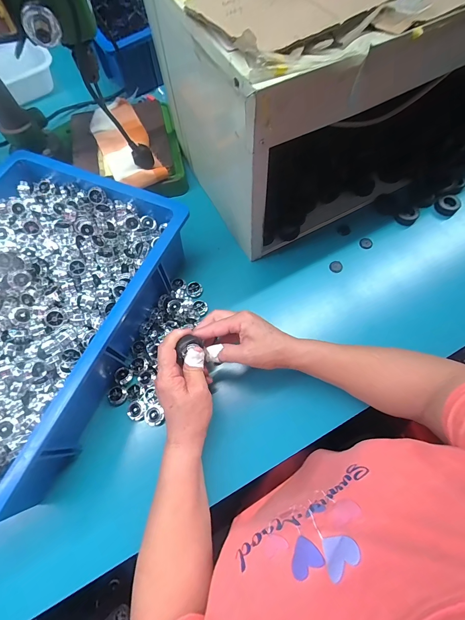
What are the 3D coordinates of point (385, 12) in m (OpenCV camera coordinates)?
(0.169, -0.328, 0.330)

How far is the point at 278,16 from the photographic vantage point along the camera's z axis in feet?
0.965

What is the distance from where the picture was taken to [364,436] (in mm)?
485

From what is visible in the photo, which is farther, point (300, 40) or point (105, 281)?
point (105, 281)

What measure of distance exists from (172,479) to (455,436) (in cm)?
30.1

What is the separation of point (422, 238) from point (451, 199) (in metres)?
0.137

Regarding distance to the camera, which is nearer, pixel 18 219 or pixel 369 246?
pixel 18 219

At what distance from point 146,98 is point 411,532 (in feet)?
2.934

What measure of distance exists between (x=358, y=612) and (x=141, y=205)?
501 mm

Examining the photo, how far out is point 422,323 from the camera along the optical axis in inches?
36.59

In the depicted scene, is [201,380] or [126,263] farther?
[126,263]

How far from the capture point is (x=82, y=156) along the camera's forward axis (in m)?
0.570

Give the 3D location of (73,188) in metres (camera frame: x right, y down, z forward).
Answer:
(-0.257, -0.196, 0.483)

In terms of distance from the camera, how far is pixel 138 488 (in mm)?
504

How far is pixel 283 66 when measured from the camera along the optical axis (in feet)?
0.884

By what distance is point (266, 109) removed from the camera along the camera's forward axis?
28.3cm

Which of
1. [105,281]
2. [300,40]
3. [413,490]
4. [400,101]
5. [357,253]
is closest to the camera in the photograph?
[413,490]

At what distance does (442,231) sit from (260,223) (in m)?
0.366

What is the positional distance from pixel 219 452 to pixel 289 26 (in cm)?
50.7

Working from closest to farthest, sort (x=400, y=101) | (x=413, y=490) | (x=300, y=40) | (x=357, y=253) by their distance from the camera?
(x=413, y=490) < (x=300, y=40) < (x=357, y=253) < (x=400, y=101)

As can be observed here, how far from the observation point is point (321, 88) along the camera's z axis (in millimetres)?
316

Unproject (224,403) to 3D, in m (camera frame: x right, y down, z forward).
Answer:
(-0.012, 0.144, 0.459)

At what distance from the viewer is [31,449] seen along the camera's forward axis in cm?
30.9
